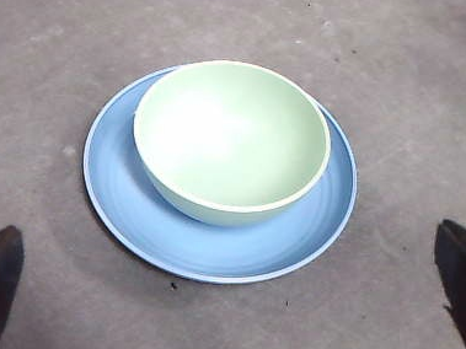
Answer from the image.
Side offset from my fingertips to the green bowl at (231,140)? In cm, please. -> 0.1 cm left
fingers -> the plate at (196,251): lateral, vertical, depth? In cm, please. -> 2.5 cm left; 15.6 cm down; 21.6 cm forward
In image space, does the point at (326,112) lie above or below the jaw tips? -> above
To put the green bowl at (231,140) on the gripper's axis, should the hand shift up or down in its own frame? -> down
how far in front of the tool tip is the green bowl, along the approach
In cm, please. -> 30.4 cm
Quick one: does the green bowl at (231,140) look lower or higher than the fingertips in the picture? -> higher
